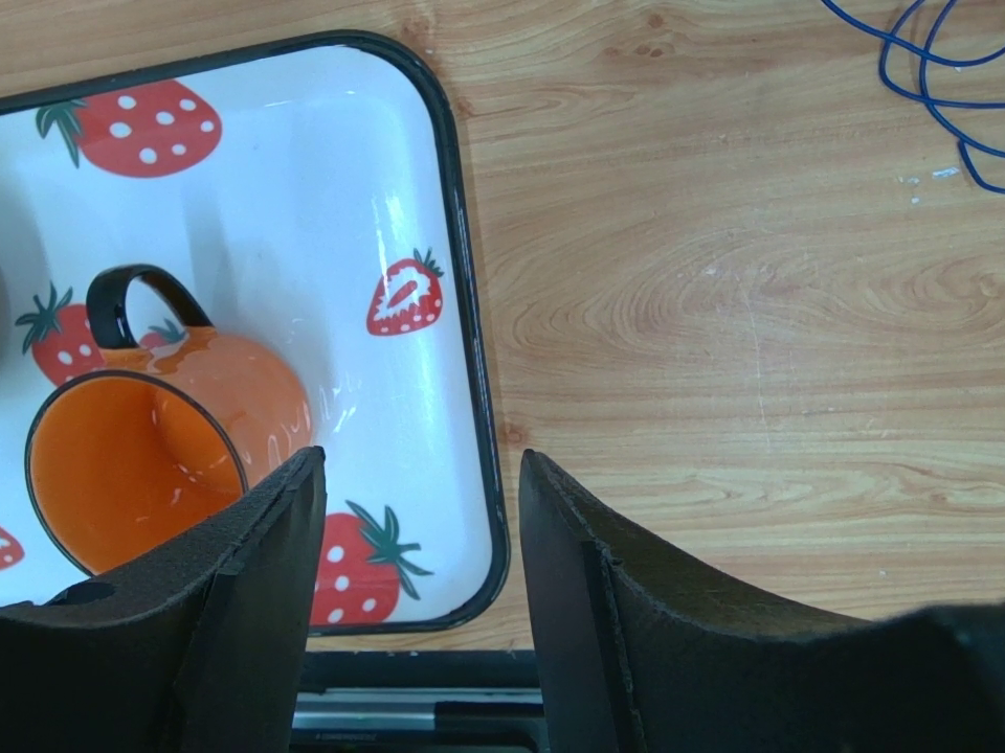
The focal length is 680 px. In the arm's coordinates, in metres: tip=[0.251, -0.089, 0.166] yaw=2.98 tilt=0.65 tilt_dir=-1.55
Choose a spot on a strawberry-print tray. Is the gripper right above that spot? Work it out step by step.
Strawberry-print tray: at (250, 168)
Spot straight below the gripper: (473, 347)
Error right in the picture ≈ -0.098 m
Error up in the picture ≈ 0.074 m
Picture right, in the arm's axes = (cos(yaw), sin(yaw)) = (cos(2.98), sin(2.98)) = (-0.987, 0.161)
Picture up, in the arm's axes = (-sin(yaw), cos(yaw)) = (-0.161, -0.987)
Move = error right * picture right + error up * picture up = -0.098 * (-0.987, 0.161) + 0.074 * (-0.161, -0.987) = (0.085, -0.089) m
Target = tip + move = (0.251, -0.089) + (0.085, -0.089) = (0.336, -0.178) m
Distance to move = sqrt(0.085^2 + (-0.089)^2) = 0.123 m
Lined up (within 0.02 m)? 0.123 >= 0.02, so no
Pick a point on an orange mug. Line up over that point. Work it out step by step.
Orange mug: at (166, 430)
Spot straight below the gripper: (473, 347)
Error right in the picture ≈ -0.145 m
Error up in the picture ≈ -0.045 m
Picture right, in the arm's axes = (cos(yaw), sin(yaw)) = (cos(2.98), sin(2.98)) = (-0.987, 0.161)
Picture up, in the arm's axes = (-sin(yaw), cos(yaw)) = (-0.161, -0.987)
Move = error right * picture right + error up * picture up = -0.145 * (-0.987, 0.161) + (-0.045) * (-0.161, -0.987) = (0.150, 0.021) m
Target = tip + move = (0.251, -0.089) + (0.150, 0.021) = (0.401, -0.068) m
Distance to move = sqrt(0.150^2 + 0.021^2) = 0.151 m
Lined up before the move (within 0.02 m)? 0.151 >= 0.02, so no
